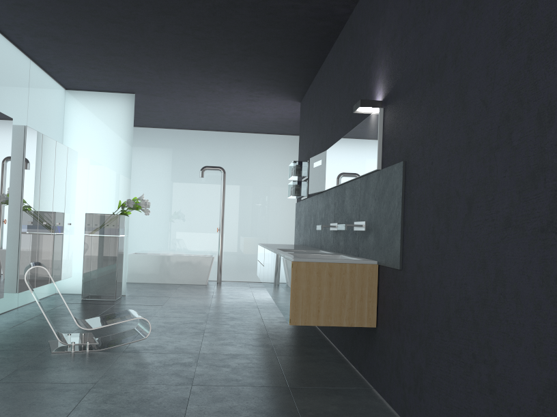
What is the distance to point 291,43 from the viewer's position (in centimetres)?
801

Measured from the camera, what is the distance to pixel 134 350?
20.7 ft

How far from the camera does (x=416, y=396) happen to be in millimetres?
3981

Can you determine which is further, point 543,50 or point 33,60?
point 33,60

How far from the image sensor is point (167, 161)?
1516 cm

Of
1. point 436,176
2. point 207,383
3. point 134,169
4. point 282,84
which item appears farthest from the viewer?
point 134,169

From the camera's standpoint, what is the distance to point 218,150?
15276 mm

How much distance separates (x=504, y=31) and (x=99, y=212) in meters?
9.45

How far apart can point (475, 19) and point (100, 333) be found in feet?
18.6

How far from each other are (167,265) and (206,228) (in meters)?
1.68

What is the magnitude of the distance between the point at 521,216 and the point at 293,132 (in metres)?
12.6

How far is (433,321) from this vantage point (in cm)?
372

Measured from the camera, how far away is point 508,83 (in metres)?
2.85

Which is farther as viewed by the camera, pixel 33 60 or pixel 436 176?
pixel 33 60

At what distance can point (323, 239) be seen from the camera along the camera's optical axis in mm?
7967

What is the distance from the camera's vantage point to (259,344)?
272 inches

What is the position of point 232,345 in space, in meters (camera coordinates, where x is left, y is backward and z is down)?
(0.52, -6.81, 1.54)

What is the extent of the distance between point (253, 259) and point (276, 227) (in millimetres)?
1000

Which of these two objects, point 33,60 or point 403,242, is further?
point 33,60

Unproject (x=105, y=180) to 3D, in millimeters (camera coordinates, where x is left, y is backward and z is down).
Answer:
(3208, -11252, -512)

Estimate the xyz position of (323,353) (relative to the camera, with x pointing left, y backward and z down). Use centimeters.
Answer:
(-48, -654, 157)

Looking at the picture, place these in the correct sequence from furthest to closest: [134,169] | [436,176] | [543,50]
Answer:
[134,169] → [436,176] → [543,50]

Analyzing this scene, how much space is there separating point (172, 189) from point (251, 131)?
2.45m
